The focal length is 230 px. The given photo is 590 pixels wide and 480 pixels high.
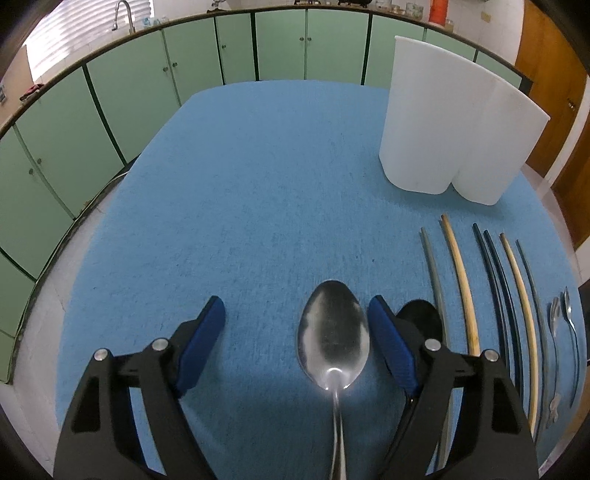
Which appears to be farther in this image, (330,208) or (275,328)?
(330,208)

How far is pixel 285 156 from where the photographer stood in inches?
7.82

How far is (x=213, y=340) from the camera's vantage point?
9.7 centimetres

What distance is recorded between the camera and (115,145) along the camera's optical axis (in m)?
0.842

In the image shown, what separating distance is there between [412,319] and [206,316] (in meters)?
0.103

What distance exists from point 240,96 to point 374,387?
1.257ft

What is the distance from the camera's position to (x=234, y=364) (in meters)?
0.106

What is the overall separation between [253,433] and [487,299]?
17.6 centimetres

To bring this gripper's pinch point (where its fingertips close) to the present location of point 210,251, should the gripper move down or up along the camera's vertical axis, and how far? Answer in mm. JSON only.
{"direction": "up", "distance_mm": 29}

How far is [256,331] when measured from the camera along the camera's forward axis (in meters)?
0.117

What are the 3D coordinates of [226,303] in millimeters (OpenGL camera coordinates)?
(-41, -35, -125)

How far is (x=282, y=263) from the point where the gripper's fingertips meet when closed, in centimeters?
2.5

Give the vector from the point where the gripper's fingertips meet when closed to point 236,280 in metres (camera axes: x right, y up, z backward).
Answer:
(-0.036, 0.012, -0.003)

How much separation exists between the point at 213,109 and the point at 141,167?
138 mm

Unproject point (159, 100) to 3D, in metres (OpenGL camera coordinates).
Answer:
(-0.794, 0.822, -0.943)

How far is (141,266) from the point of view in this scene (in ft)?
0.454

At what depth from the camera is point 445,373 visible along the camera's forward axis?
5.4 cm

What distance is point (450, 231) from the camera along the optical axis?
14.8 cm

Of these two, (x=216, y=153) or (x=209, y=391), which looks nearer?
(x=209, y=391)

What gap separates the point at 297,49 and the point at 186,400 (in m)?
1.982

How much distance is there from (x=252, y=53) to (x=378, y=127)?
1919 millimetres

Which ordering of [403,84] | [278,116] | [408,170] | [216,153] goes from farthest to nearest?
[278,116] > [216,153] > [408,170] > [403,84]

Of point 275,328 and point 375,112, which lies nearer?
point 275,328

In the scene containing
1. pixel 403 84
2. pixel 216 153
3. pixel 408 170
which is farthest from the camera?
pixel 216 153

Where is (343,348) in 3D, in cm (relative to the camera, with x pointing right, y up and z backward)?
(2.2, -4.9, -9.7)

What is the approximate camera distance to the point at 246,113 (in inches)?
10.07

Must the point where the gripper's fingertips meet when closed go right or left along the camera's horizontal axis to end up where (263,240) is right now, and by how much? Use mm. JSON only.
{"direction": "left", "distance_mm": 22}
